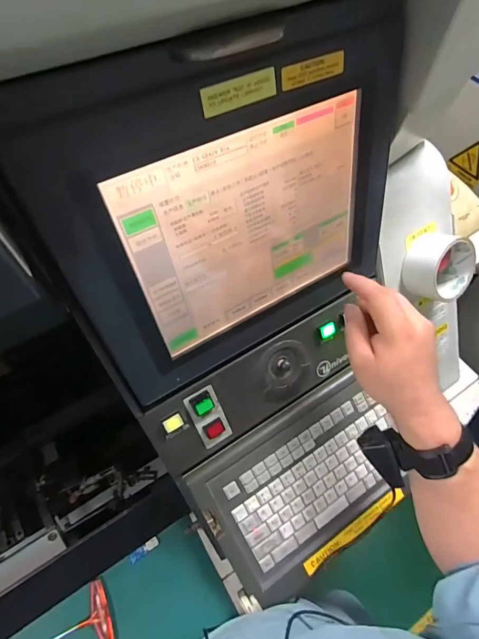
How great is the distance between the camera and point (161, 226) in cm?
29.3

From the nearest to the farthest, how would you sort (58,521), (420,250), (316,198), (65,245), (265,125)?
(65,245)
(265,125)
(316,198)
(420,250)
(58,521)

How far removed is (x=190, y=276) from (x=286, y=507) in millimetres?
339

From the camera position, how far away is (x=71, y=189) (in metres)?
0.237

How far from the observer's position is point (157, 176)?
0.889 ft

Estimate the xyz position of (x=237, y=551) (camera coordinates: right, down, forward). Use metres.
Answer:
(-0.002, 0.296, 0.453)

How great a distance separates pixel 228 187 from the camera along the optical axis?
0.308 m

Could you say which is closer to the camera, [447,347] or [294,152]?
[294,152]

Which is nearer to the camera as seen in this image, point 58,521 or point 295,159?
point 295,159

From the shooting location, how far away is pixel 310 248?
1.319 feet

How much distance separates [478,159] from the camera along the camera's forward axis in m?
0.799

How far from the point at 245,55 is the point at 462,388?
0.666 metres

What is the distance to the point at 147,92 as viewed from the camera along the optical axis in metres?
0.239

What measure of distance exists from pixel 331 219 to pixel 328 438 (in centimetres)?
29.6

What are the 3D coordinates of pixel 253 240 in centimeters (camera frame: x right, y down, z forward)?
(1.4, -7.8, 35.1)

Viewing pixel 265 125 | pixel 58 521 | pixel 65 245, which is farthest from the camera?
pixel 58 521

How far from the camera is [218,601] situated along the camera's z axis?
495mm

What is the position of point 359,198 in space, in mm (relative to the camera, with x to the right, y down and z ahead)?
(132, -133, 395)

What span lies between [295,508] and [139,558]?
0.242 metres

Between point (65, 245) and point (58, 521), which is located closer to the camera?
point (65, 245)

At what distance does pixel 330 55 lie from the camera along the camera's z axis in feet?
0.952

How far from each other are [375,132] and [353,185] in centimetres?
5.2

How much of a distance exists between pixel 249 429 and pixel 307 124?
0.349m
